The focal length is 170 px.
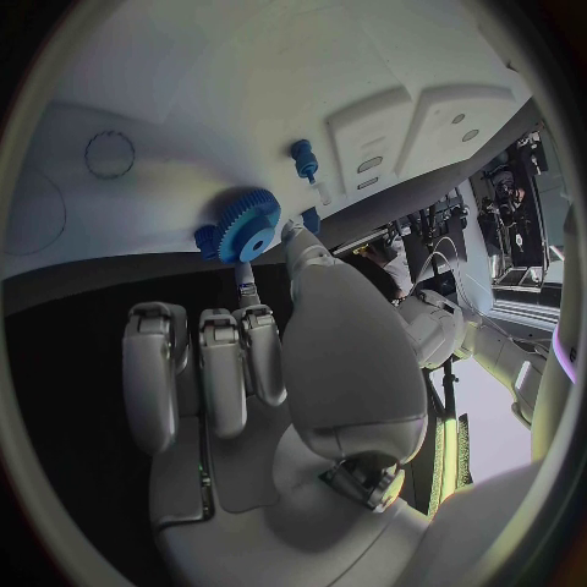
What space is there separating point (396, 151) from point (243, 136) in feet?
0.41

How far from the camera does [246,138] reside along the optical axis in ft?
0.23

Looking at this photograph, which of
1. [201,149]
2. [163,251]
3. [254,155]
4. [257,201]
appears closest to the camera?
[201,149]

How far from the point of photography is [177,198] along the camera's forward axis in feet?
0.28

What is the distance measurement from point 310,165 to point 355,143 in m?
0.04

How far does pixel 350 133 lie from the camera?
7.6 centimetres

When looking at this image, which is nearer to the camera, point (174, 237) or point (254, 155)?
point (254, 155)

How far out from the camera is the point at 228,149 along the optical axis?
71 mm

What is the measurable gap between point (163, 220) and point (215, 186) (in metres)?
0.04

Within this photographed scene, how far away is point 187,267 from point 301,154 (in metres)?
0.20

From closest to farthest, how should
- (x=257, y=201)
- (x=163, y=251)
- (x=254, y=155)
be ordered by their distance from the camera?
(x=254, y=155)
(x=257, y=201)
(x=163, y=251)

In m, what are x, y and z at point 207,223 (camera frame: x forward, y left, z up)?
(0.127, 0.070, 0.048)

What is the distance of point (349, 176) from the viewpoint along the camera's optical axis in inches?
4.96

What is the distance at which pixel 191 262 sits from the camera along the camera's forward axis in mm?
201

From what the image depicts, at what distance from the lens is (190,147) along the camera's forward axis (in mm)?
58

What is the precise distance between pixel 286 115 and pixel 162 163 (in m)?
0.06

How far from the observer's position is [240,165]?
85mm

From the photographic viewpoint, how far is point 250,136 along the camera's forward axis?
6.8 centimetres

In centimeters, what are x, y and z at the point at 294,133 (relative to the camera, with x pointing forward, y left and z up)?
(7.6, -0.3, 7.1)

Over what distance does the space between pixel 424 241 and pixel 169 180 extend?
87.3 cm

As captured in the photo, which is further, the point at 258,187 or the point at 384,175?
the point at 384,175

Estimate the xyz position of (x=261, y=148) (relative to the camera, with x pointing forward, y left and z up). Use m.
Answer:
(0.079, 0.015, 0.065)

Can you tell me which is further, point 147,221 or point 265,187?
point 265,187
